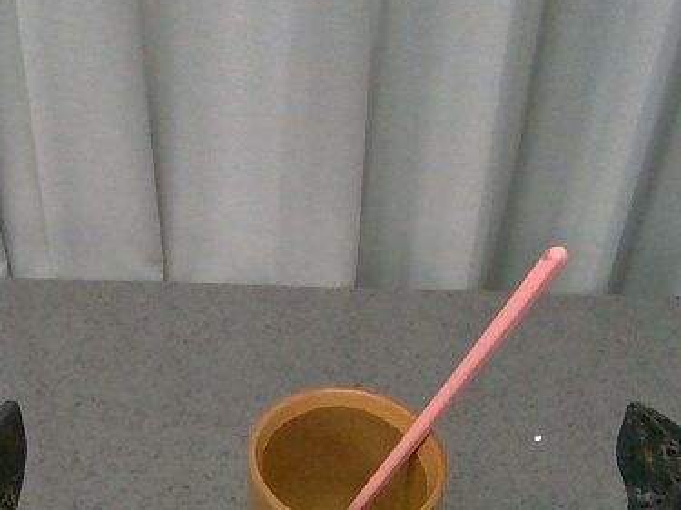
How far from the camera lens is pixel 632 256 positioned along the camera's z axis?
0.722 meters

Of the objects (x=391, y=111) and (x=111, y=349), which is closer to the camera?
(x=111, y=349)

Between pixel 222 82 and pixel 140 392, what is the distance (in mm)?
245

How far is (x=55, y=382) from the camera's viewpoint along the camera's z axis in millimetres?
507

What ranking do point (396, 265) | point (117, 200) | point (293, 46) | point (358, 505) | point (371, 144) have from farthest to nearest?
point (396, 265) > point (371, 144) > point (117, 200) > point (293, 46) > point (358, 505)

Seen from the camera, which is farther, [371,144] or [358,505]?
[371,144]

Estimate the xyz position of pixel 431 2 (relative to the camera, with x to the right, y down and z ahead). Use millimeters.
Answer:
(67, -191, 561)

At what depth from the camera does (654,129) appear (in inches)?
24.58

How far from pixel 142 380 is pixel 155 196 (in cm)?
16.4

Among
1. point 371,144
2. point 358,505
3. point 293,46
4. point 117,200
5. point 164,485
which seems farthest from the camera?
point 371,144

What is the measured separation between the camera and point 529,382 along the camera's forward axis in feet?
1.822

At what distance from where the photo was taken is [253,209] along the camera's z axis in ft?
1.998

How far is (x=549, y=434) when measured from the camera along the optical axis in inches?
19.99

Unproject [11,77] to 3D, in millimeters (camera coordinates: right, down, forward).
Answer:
(-258, -141, 542)

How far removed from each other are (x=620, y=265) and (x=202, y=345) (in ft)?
1.333

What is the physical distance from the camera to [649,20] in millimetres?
569

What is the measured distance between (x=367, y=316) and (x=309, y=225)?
0.090 meters

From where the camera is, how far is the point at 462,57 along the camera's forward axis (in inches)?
22.66

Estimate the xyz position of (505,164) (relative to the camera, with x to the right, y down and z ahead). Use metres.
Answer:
(0.137, -0.076, 0.632)

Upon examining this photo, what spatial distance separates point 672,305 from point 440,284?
196 mm

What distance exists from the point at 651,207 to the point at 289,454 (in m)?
0.495

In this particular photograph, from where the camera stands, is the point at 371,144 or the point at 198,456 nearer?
the point at 198,456

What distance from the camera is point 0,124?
1.848 feet
